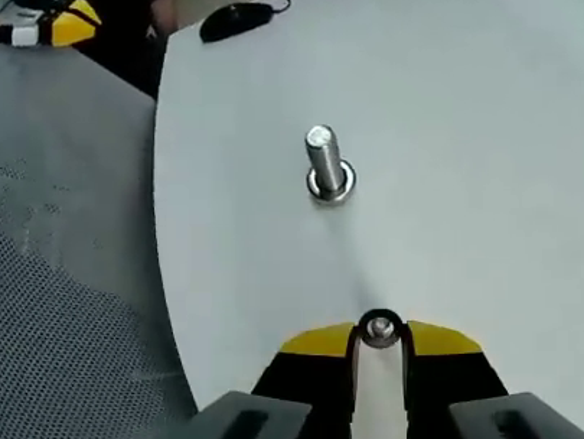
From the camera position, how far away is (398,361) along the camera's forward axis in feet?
0.578

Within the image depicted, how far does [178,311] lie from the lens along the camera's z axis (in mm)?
228

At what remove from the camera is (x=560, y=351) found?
0.140 metres

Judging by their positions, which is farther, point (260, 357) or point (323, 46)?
point (323, 46)

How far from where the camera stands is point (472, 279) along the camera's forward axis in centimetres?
18.3

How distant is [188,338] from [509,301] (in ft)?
0.786

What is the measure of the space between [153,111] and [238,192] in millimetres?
204

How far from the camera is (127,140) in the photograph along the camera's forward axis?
316 mm

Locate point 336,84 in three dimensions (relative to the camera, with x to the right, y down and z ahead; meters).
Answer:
(0.041, -0.137, 0.287)

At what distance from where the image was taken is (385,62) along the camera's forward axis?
0.286m

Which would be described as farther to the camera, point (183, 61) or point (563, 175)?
point (183, 61)

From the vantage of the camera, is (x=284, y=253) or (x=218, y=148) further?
(x=218, y=148)

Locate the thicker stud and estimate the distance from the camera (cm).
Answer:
(328, 162), 18.8 cm

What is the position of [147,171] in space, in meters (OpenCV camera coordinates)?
(-0.174, -0.051, 0.330)

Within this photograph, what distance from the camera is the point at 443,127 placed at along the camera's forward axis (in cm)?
23.7

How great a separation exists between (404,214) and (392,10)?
1.026ft

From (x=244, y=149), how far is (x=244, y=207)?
6.0cm

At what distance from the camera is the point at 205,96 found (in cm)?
32.8

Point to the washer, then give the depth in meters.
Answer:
(379, 329), 0.119 meters
